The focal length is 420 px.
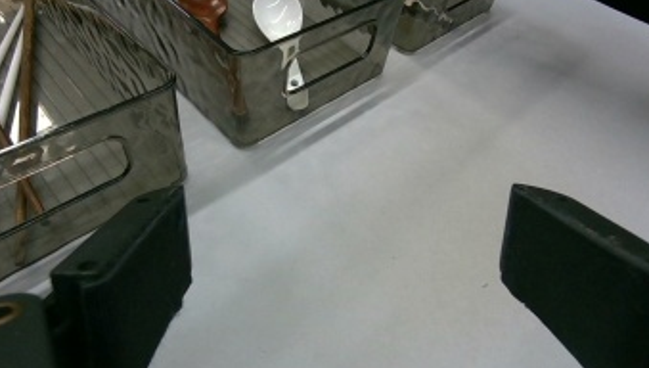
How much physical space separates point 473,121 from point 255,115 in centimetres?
17.4

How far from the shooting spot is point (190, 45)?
0.25 metres

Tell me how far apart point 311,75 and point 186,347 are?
0.22m

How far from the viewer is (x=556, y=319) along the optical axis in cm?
8.3

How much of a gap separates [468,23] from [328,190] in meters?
0.26

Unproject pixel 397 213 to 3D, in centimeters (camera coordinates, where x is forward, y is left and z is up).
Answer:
(26.2, -4.5, -1.9)

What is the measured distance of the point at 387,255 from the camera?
242 millimetres

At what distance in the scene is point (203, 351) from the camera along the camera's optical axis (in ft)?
0.64

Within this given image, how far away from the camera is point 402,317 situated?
8.71 inches

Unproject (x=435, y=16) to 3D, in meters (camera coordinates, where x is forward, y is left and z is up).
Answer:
(0.356, -0.095, 0.144)

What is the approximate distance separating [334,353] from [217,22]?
276mm

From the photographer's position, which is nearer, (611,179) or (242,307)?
(242,307)

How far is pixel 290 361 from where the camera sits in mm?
199

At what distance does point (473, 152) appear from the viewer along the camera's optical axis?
305mm

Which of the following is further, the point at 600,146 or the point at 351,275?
the point at 600,146

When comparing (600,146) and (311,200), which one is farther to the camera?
(600,146)

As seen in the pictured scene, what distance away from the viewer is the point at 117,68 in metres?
0.26

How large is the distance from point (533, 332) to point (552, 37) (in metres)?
0.32

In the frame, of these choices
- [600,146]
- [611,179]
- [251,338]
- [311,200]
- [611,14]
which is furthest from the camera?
[611,14]

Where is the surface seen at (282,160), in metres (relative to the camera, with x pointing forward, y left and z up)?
(0.275, 0.028, 0.016)

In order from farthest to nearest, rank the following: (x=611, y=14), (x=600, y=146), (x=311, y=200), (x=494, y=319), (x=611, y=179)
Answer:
(x=611, y=14), (x=600, y=146), (x=611, y=179), (x=311, y=200), (x=494, y=319)

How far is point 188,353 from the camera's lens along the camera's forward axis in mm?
194

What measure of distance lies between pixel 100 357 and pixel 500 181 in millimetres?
278
